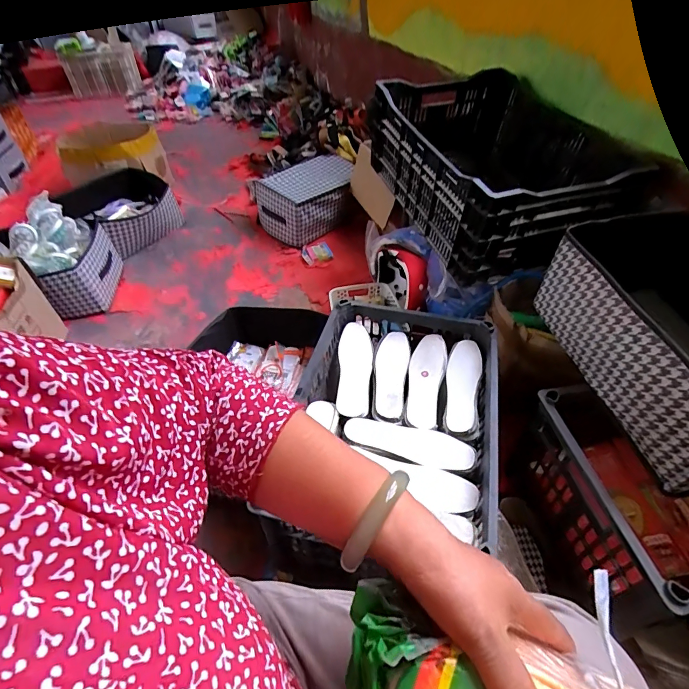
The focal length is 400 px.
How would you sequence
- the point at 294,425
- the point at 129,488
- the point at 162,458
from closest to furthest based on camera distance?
the point at 129,488, the point at 162,458, the point at 294,425

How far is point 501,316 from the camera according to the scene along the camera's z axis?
0.88 m

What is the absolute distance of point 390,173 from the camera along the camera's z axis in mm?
1230

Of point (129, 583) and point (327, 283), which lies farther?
point (327, 283)

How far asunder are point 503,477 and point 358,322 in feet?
1.51

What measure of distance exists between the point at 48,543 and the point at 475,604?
0.21 m

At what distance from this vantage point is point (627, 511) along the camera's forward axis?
74.3 centimetres

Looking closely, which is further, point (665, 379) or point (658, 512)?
point (658, 512)

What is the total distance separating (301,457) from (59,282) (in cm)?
131.1

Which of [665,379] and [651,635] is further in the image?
[651,635]

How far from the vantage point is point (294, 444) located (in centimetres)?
29.4

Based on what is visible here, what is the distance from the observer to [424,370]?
2.706 ft

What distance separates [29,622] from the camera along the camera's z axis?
0.466 feet

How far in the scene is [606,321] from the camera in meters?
0.63

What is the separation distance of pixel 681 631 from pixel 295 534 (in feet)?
1.99

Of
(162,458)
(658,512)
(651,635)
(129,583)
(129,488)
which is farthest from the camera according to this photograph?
(658,512)

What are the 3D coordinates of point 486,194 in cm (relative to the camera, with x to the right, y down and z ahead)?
(26.2, -27.8, 74.1)

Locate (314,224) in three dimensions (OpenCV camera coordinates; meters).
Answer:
(-0.116, -0.465, 1.543)

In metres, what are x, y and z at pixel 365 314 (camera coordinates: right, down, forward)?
(0.046, -0.067, 0.891)

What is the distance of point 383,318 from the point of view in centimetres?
89.1

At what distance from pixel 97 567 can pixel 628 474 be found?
2.981ft

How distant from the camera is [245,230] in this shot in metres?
1.69

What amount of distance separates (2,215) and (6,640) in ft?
7.86
